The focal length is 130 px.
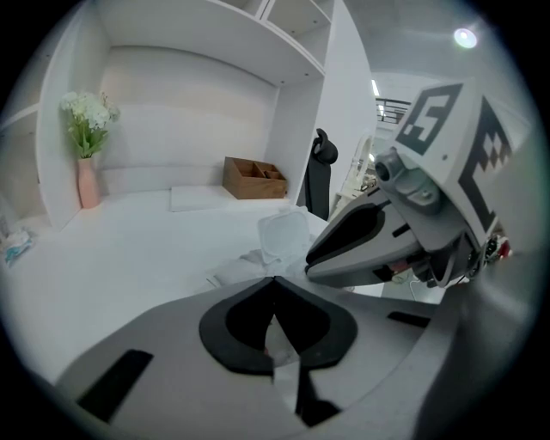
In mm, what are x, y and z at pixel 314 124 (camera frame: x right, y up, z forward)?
(141, 319, 381)

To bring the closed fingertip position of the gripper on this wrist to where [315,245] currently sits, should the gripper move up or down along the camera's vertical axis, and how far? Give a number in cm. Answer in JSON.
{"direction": "up", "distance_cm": 2.1}

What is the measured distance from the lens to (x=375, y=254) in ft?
0.231

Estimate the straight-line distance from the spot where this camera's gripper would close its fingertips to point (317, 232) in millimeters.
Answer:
253

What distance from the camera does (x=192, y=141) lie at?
14.55 inches

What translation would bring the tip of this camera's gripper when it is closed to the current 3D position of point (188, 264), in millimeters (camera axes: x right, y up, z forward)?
(-130, -15, 49)

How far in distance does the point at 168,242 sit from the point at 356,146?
5.829 feet

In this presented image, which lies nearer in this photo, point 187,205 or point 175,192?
point 187,205

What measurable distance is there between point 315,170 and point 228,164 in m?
0.482

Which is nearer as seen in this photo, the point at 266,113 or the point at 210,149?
the point at 210,149

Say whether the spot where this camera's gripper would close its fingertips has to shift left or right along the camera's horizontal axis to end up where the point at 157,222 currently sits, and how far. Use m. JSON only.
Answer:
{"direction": "left", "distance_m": 0.247}

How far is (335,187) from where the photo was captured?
1.269 meters

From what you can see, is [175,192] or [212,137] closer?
[175,192]

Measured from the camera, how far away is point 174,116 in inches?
11.60

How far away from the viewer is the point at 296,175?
0.474 meters

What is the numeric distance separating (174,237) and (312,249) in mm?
227

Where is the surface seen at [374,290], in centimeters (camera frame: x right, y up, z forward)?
(17.9, -13.2, 17.9)

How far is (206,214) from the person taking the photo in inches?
11.43

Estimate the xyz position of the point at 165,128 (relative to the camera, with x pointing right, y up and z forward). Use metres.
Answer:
(-0.350, 0.284, 0.294)

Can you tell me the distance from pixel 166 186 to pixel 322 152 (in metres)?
0.758

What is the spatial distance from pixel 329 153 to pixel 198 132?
0.716m

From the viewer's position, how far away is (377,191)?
4.35 inches

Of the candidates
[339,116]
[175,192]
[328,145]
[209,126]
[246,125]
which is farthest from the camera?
[339,116]

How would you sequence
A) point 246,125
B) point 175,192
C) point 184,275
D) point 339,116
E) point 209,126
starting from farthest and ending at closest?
1. point 339,116
2. point 246,125
3. point 209,126
4. point 175,192
5. point 184,275

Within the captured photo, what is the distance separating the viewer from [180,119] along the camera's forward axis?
0.310m

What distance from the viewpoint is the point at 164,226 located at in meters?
0.210

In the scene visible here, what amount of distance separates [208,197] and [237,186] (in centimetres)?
9.4
